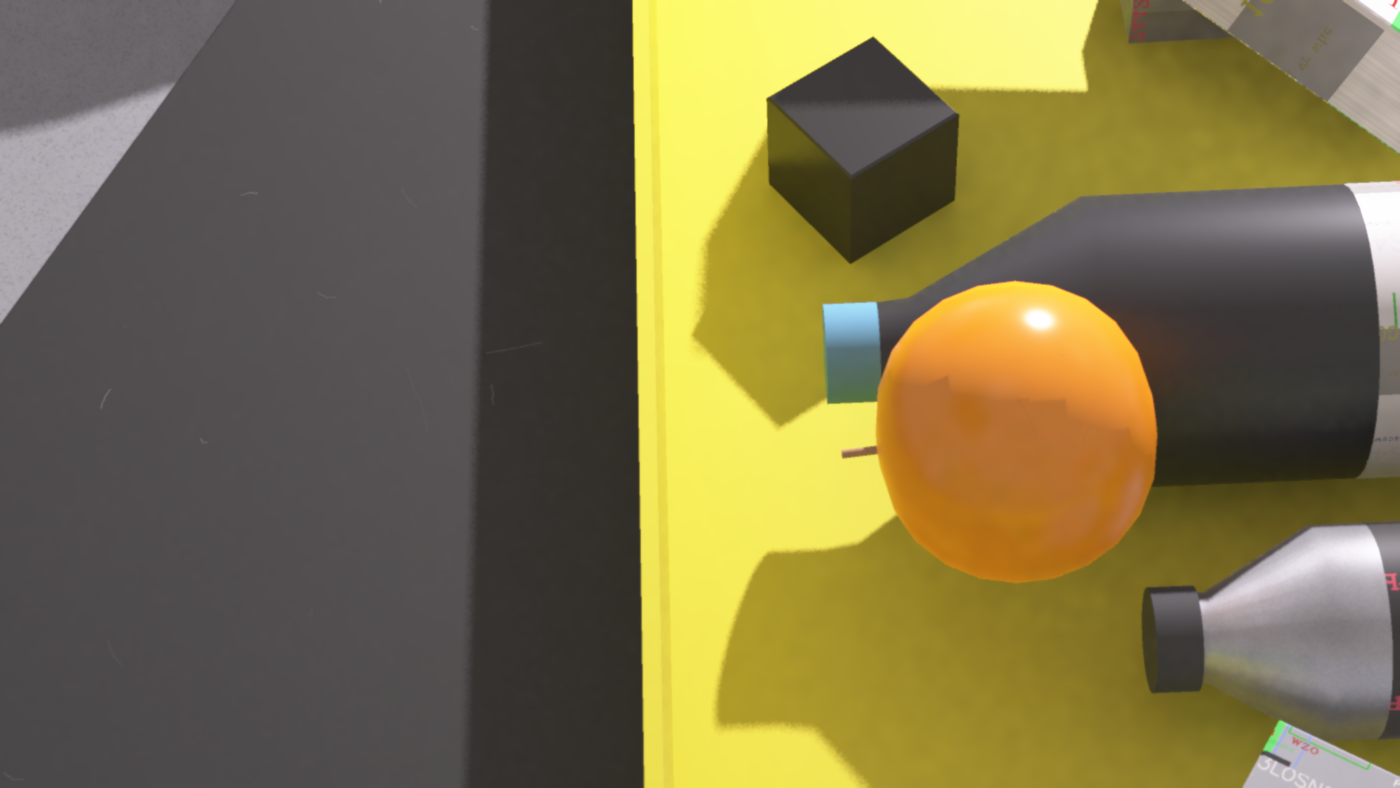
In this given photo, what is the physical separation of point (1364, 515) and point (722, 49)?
27.9 centimetres

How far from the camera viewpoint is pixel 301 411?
35.03 inches

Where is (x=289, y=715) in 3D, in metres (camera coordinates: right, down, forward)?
(-0.121, 0.095, 0.824)

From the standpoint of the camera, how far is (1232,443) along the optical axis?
0.803 metres

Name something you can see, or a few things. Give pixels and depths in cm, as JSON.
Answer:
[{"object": "cube", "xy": [862, 148], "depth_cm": 88.4}]

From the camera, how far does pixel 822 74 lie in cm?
90.3

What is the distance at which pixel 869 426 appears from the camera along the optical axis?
0.874 m

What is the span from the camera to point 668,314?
0.903 m

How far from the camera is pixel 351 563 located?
0.855 metres

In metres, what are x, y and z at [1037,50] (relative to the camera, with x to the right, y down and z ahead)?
(0.117, -0.119, 0.965)

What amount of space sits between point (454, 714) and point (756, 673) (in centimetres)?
9.0

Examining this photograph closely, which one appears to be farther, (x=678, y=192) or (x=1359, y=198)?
(x=678, y=192)

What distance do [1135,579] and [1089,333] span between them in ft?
0.410

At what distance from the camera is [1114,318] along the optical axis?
791 mm

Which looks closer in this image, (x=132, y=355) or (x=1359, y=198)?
(x=1359, y=198)

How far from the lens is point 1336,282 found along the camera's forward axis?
0.792m

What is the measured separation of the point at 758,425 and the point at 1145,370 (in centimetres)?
13.8

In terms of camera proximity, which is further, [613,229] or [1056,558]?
[613,229]
